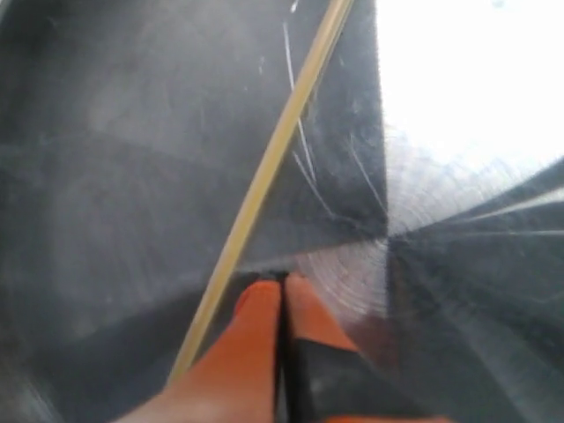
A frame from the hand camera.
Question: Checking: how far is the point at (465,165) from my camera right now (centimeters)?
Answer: 12.2

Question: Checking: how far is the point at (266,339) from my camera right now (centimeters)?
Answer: 8.3

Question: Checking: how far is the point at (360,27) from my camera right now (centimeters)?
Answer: 12.7

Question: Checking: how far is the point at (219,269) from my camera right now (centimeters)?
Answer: 13.1

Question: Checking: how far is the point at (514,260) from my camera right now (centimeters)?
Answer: 11.9

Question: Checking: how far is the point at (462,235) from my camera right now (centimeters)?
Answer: 12.1

